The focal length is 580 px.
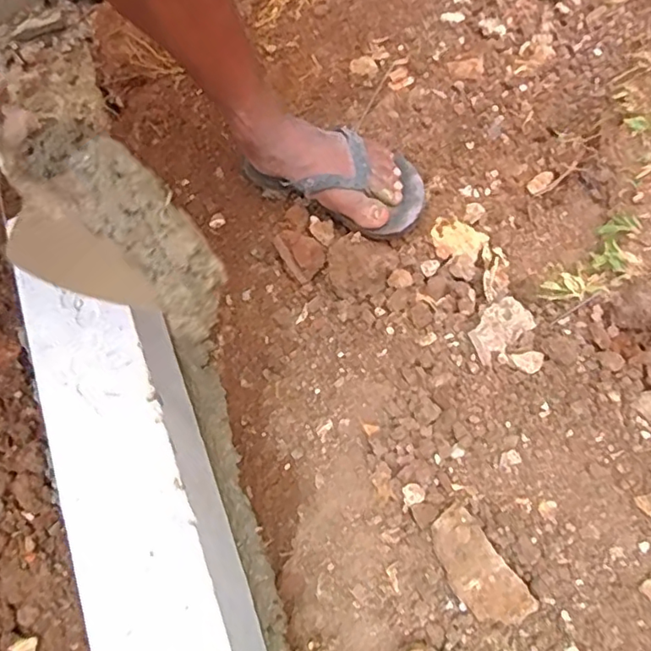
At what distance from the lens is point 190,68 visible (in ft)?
1.879

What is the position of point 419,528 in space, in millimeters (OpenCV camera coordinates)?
(76, 164, 469)

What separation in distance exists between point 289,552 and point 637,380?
0.348 metres

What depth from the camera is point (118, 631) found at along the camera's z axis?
44.5cm

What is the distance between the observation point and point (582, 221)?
0.590m

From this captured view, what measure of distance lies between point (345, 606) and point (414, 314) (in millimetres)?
275

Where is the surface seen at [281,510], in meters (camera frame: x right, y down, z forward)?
(-0.045, 0.186, 0.585)

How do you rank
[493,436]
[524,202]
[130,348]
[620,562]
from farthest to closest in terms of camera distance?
[524,202]
[130,348]
[493,436]
[620,562]

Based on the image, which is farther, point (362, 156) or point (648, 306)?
point (362, 156)

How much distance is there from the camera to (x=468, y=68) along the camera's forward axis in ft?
2.269

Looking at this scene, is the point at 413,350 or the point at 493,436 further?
the point at 413,350

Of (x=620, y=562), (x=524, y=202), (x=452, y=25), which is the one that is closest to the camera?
(x=620, y=562)

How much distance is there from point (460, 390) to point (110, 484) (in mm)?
311

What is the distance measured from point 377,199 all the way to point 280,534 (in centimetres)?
36.1

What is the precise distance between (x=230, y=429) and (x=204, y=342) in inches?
4.40

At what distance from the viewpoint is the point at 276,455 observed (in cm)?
59.8

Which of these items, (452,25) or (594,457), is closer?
(594,457)

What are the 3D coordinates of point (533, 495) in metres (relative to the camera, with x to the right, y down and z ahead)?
(0.164, 0.134, 0.460)

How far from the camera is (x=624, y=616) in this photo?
0.420m

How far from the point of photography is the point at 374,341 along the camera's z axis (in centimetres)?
59.9

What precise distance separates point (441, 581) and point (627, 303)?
267mm

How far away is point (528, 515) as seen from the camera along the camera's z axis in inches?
17.88

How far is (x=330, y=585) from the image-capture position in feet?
1.689
